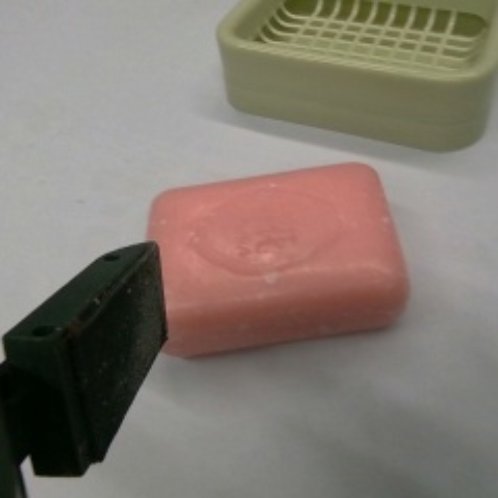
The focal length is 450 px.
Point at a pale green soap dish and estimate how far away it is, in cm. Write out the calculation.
Position in the image: (368, 63)
Edges: (225, 75), (494, 75)
Span in the image = 494 - 225 = 269 px
Physical span ≈ 11.2 cm
Distance from the camera = focal length * physical span / span in the image = 450 * 11.2 / 269 = 18.7 cm
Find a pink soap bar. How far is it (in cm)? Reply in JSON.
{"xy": [279, 254], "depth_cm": 13.0}
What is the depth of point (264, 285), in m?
0.126
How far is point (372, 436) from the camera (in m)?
0.124
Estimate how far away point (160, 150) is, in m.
0.202
